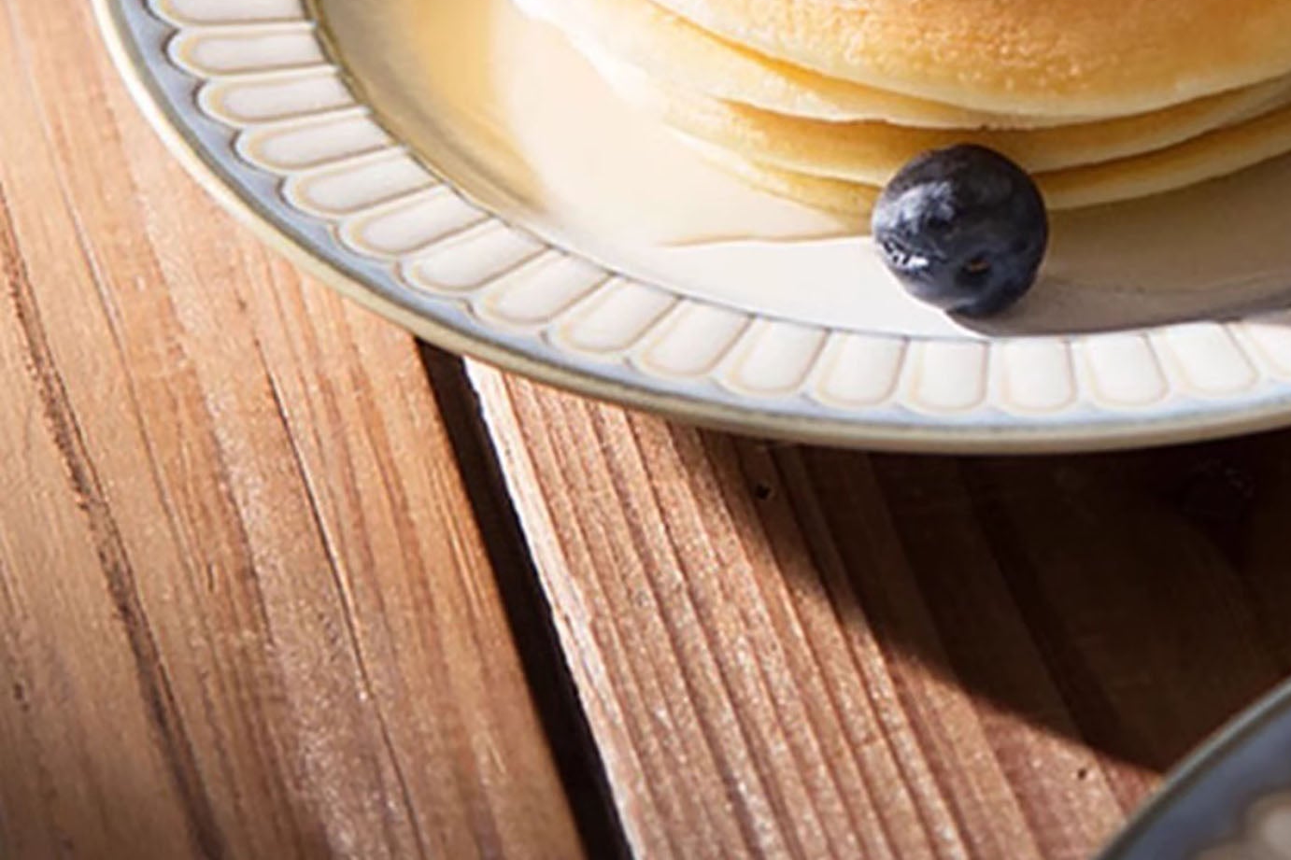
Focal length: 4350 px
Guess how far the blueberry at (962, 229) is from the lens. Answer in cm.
41.6 centimeters
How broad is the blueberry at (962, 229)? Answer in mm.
17 millimeters
